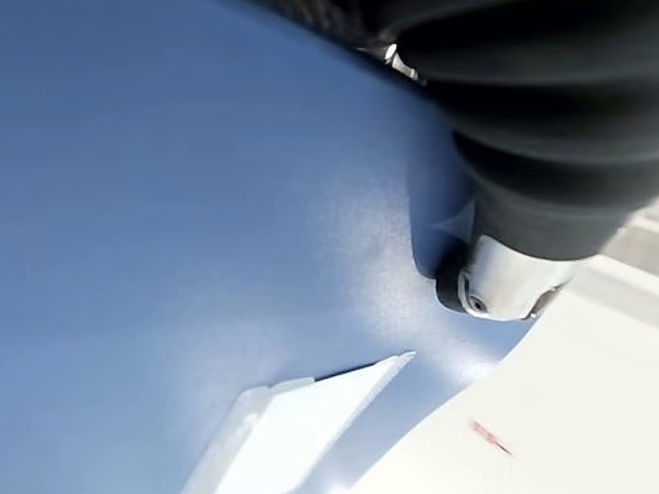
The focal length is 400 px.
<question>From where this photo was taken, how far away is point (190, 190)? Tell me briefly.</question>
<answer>The camera is 6.9 cm from point (190, 190).</answer>
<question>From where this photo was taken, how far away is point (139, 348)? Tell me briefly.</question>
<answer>The camera is 8.3 cm from point (139, 348).</answer>
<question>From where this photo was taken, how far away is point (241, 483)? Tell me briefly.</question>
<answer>The camera is 13.4 cm from point (241, 483).</answer>
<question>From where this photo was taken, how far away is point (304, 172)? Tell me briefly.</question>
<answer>The camera is 7.7 cm from point (304, 172).</answer>
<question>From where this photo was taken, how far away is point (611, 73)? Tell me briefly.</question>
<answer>The camera is 5.1 cm from point (611, 73).</answer>
